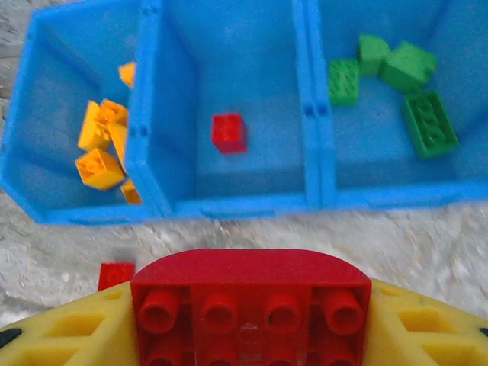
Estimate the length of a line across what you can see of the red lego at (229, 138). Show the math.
True size: about 4.5 cm
Endpoints: (229, 113), (229, 153)
Apparent size = 153 - 113 = 40 px
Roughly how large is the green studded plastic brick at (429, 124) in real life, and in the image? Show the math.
True size: about 6.8 cm
Endpoints: (417, 92), (440, 154)
Apparent size = sqrt((440 - 417)^2 + (154 - 92)^2) = 66 px
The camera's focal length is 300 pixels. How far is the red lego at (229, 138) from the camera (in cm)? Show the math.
Distance = focal length * true size / apparent size = 300 * 4.5 / 40 = 33.8 cm
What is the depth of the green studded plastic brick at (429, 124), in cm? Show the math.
Distance = focal length * true size / apparent size = 300 * 6.8 / 66 = 30.9 cm
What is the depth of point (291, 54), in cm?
37.3
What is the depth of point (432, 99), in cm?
30.3
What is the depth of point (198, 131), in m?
0.37
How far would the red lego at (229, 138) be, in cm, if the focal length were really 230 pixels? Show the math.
Distance = focal length * true size / apparent size = 230 * 4.5 / 40 = 25.9 cm
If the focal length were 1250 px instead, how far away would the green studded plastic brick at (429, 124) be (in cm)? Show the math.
Distance = focal length * true size / apparent size = 1250 * 6.8 / 66 = 128.8 cm
